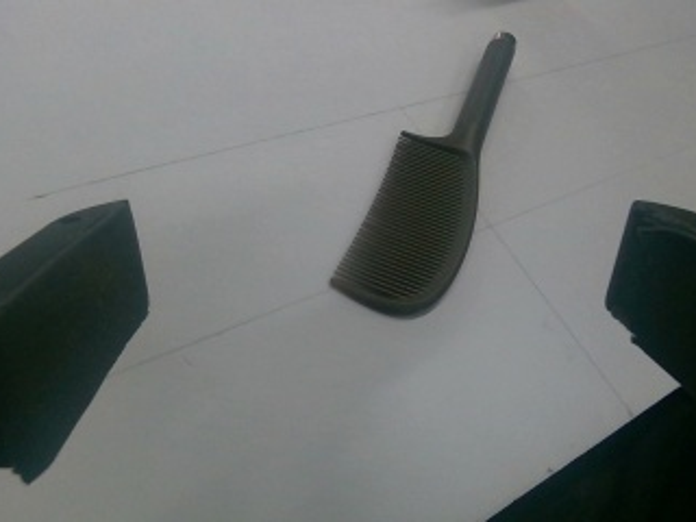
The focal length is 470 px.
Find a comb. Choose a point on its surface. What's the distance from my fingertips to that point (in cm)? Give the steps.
Where the fingertips would meet: at (366, 240), depth ≈ 10.8 cm
Comb: at (418, 222), depth ≈ 23.7 cm
Forward = object depth - fingertip depth = 23.7 - 10.8 = 12.9 cm
Right of the fingertips ≈ 3.2 cm
Down from the fingertips ≈ -1.5 cm
Straight-line distance = √(forward² + right² + down²) = √(12.9² + 3.2² + (-1.5)²) = 13.4 cm
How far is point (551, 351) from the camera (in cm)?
21.4
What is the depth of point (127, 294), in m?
0.083
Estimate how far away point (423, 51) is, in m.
0.316
